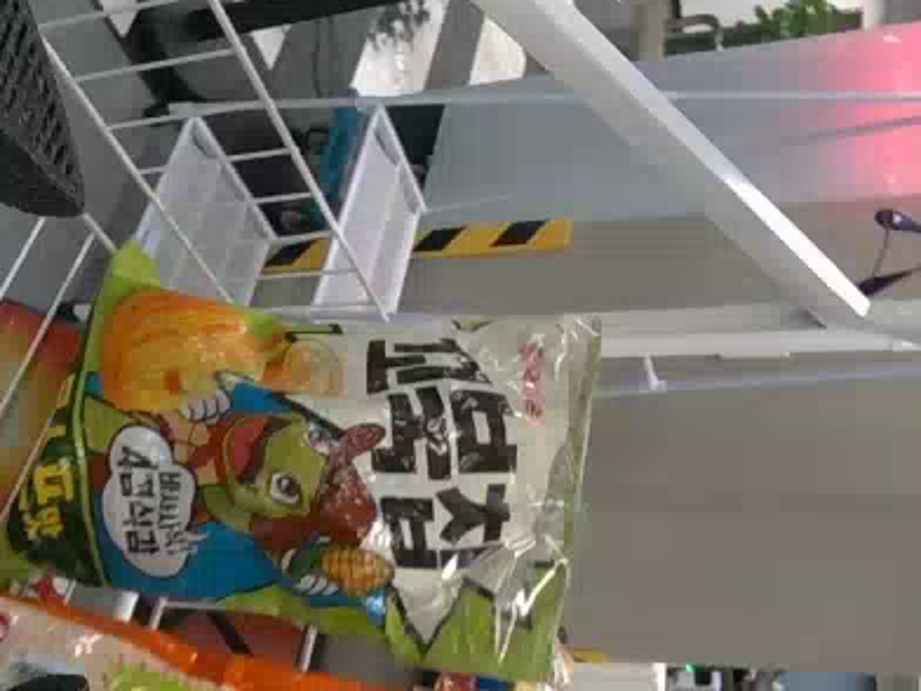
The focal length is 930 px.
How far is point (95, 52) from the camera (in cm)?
177.1
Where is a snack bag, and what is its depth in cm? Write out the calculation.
Pixel: (344, 480)
Endpoints: (55, 419), (575, 505)
Span in the image = √((575 - 55)² + (505 - 419)²) = 527 px
Physical span ≈ 19.6 cm
Distance from the camera = focal length × physical span / span in the image = 930 × 19.6 / 527 = 34.6 cm
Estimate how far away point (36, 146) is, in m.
0.141
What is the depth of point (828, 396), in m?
1.566
